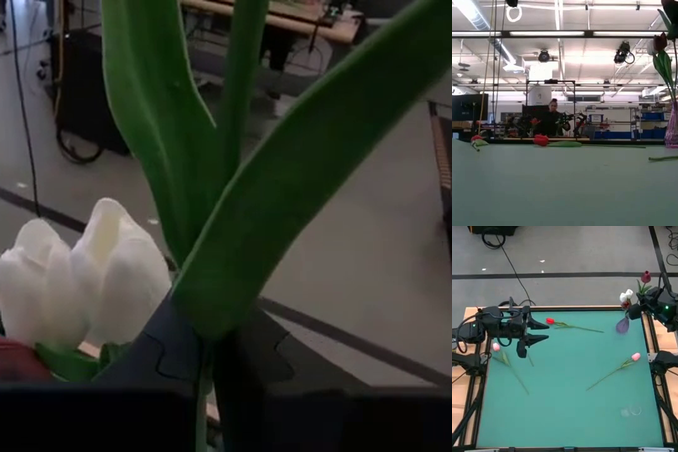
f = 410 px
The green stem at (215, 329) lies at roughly 0.1 m from the camera.
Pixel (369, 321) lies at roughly 1.9 m from the camera.
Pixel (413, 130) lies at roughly 3.8 m from the camera.
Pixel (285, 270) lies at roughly 2.0 m from the camera.
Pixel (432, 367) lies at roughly 1.8 m from the camera.
